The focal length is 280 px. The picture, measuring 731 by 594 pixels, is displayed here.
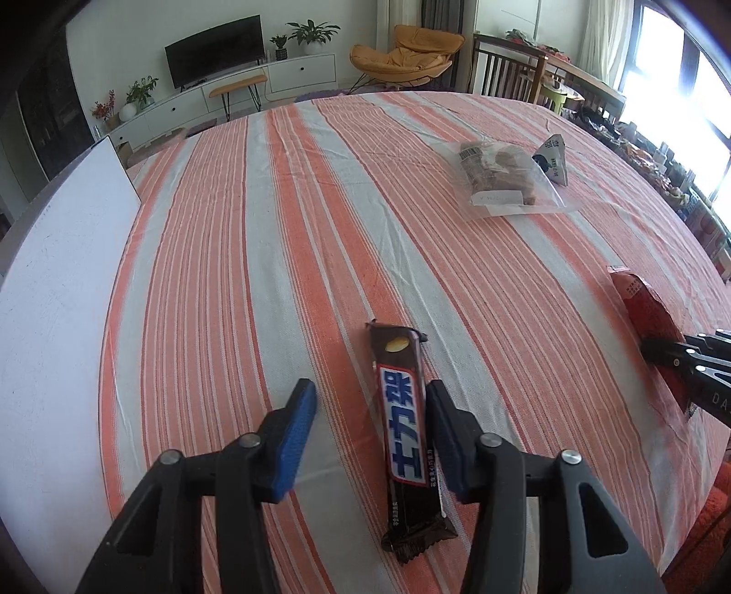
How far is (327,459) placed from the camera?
0.11 metres

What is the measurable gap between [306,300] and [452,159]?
0.20 m

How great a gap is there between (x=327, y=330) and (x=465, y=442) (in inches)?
3.46

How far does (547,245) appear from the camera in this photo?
177 mm

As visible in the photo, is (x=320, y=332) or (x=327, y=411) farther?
(x=320, y=332)

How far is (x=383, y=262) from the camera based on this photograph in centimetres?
16.4

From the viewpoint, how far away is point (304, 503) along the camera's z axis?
0.319 feet

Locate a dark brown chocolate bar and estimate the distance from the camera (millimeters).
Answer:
(405, 434), 97 millimeters

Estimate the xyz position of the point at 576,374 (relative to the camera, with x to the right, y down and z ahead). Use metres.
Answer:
(0.116, 0.034, 0.124)

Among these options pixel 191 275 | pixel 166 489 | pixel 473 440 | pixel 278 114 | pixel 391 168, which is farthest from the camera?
pixel 278 114

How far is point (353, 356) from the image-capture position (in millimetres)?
134

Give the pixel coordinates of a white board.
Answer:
(60,293)

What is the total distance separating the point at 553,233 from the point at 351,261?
6.42 inches

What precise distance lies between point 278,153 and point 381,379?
0.26m

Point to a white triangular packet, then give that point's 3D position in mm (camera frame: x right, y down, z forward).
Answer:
(555, 158), at (194, -162, 211)

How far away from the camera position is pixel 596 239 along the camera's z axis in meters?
0.18

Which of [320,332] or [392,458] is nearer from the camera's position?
[392,458]

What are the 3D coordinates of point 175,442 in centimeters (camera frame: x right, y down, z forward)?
(-9.8, 6.5, 10.7)

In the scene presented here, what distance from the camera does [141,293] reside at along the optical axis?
0.510 ft

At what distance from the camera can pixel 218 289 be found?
0.16m
